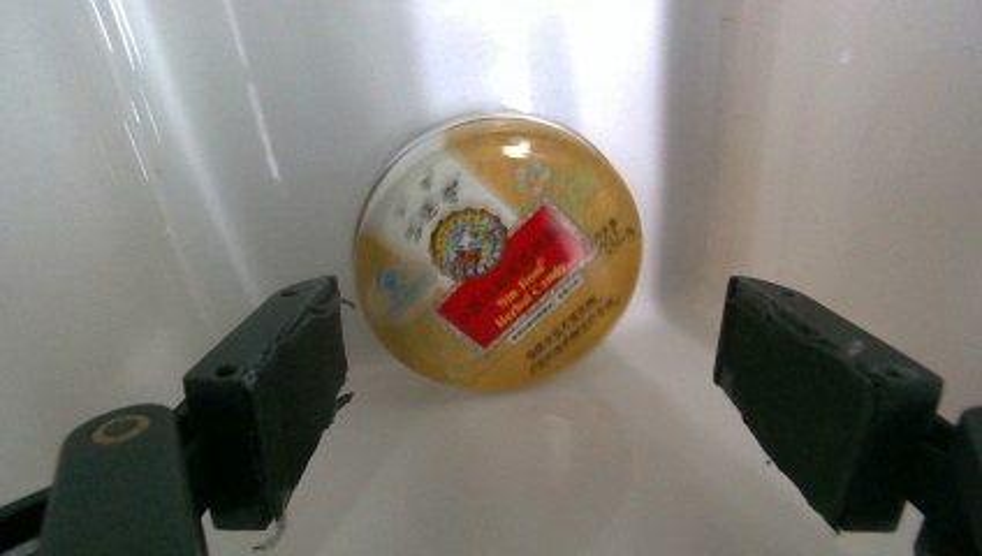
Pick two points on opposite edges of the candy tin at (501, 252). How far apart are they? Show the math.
Actual size ≈ 6.7 cm
Edges: (355, 252), (640, 252)
Apparent size = 640 - 355 = 285 px
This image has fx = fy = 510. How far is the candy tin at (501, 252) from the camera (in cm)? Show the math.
Depth = focal length * actual size / apparent size = 510 * 6.7 / 285 = 12.0 cm
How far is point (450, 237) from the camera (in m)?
0.112
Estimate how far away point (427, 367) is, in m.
0.125
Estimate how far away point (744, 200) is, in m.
0.151
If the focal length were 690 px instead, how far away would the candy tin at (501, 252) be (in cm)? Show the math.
Depth = focal length * actual size / apparent size = 690 * 6.7 / 285 = 16.2 cm
